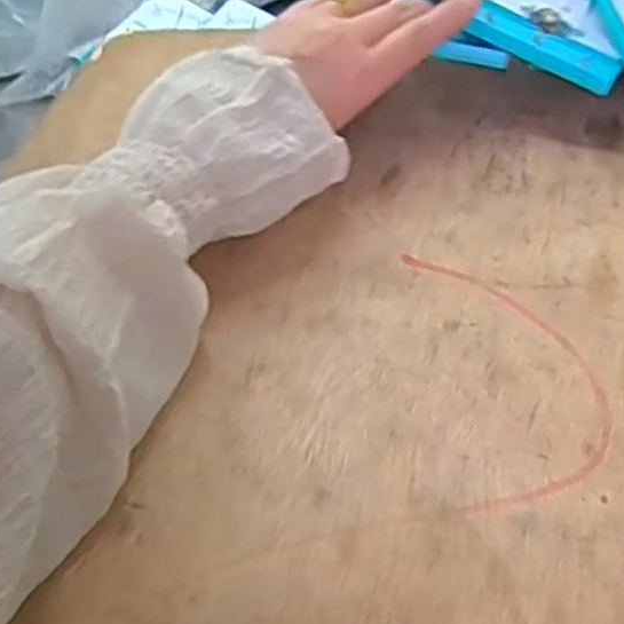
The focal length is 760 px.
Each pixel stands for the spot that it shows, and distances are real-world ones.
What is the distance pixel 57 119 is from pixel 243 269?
218mm

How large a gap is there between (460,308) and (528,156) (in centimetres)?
12.8

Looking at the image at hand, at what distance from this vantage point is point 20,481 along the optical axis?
0.27m

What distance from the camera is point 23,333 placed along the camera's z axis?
0.921ft

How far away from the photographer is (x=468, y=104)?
50.2 cm

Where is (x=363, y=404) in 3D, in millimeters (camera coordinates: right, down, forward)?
(24, 44, 341)

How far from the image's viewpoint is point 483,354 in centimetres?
35.2

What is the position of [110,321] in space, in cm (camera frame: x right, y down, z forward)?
(-7.9, 0.6, 31.2)

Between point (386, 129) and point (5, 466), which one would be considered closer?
point (5, 466)

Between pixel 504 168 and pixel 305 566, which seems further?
pixel 504 168

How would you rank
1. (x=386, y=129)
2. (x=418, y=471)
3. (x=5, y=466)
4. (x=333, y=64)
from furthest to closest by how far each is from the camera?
(x=386, y=129) → (x=333, y=64) → (x=418, y=471) → (x=5, y=466)

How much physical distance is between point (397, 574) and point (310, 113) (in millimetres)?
234

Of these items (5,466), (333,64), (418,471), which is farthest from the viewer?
(333,64)

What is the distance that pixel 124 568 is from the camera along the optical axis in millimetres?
294

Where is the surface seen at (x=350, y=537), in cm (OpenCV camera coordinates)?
(1.6, 9.1, 29.1)

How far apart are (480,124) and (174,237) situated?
23.0 cm

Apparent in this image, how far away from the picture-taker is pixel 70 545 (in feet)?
0.99

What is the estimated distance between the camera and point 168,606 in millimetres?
280

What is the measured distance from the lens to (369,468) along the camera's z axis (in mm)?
314

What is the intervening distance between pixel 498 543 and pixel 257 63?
27.0 cm

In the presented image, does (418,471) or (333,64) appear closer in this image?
(418,471)

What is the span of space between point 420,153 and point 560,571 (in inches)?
10.93

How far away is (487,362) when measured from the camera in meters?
0.35
